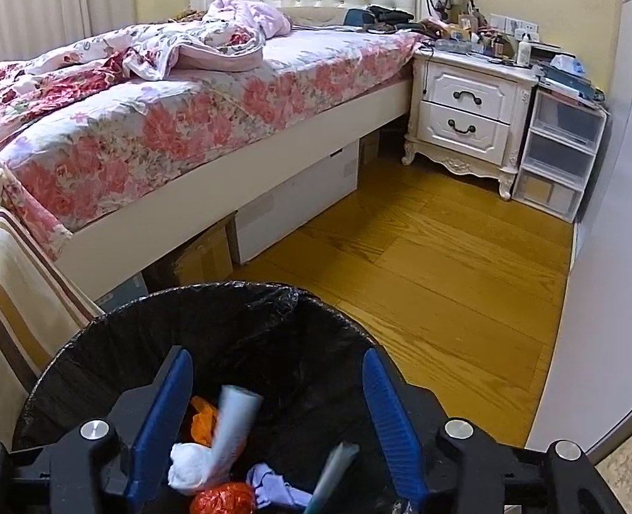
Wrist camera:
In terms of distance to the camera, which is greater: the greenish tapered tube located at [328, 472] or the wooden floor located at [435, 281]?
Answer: The wooden floor.
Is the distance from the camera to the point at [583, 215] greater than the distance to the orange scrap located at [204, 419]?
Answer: Yes.
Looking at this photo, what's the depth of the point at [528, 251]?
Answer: 125.2 cm.
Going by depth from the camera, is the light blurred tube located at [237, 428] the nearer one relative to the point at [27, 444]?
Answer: No.
